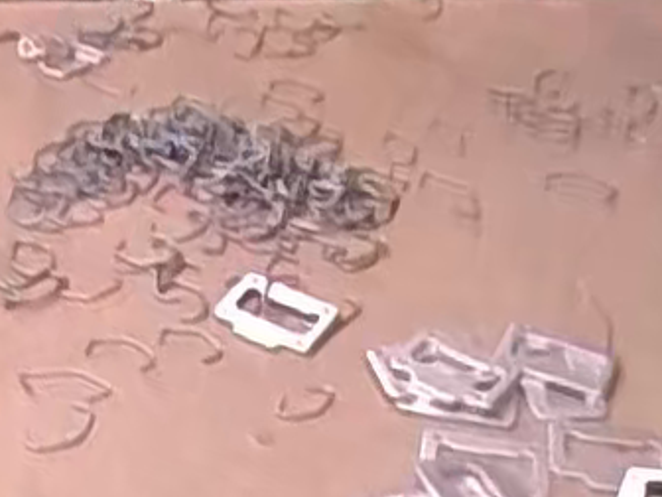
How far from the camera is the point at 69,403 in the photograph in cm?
56.1

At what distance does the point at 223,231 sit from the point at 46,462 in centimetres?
17.7

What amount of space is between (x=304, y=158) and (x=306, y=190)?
1.05 inches

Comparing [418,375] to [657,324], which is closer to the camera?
[418,375]

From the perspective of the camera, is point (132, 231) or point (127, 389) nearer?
point (127, 389)

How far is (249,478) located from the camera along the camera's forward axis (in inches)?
20.99

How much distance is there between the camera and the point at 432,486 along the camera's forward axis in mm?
523

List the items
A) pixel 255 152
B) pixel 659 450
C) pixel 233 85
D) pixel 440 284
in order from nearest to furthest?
pixel 659 450
pixel 440 284
pixel 255 152
pixel 233 85

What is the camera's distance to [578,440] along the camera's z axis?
22.09 inches

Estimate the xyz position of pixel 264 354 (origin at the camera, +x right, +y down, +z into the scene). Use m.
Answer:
(-0.029, 0.047, 0.596)

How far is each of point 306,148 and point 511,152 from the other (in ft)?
0.416

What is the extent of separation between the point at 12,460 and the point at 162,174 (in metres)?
0.220

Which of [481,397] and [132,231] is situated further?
[132,231]

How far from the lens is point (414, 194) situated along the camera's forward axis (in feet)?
2.314

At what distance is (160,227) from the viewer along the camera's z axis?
0.672 m

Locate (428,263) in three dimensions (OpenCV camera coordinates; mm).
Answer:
(47, 7, 656)

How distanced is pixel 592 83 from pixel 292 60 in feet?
0.618

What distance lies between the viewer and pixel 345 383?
582 mm

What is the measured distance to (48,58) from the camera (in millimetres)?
809

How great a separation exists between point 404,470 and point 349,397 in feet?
0.171

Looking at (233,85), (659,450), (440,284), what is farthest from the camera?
(233,85)

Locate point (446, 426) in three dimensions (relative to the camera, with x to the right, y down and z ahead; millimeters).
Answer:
(48, 74, 560)

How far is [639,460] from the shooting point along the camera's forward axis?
55.2 cm
